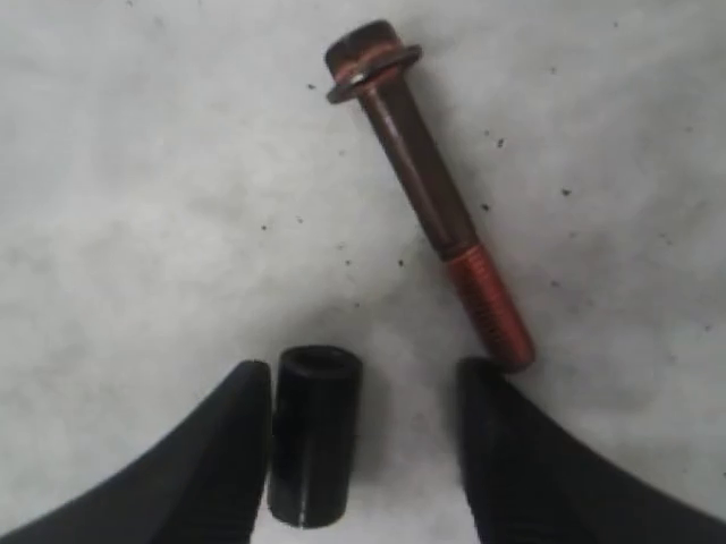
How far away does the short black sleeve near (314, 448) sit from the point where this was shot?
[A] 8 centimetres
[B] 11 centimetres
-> B
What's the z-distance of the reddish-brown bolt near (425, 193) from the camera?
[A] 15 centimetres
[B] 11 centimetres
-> B
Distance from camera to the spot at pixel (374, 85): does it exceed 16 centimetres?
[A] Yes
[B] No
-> B
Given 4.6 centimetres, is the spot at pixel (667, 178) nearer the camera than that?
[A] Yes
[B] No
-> B
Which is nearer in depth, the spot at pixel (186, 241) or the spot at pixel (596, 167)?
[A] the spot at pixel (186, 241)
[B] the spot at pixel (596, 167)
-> B
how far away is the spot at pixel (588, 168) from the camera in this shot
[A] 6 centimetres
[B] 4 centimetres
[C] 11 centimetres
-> C
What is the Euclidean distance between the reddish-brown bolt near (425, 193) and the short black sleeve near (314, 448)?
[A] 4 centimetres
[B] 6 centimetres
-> B
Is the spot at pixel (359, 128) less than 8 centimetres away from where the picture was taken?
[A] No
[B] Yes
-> A
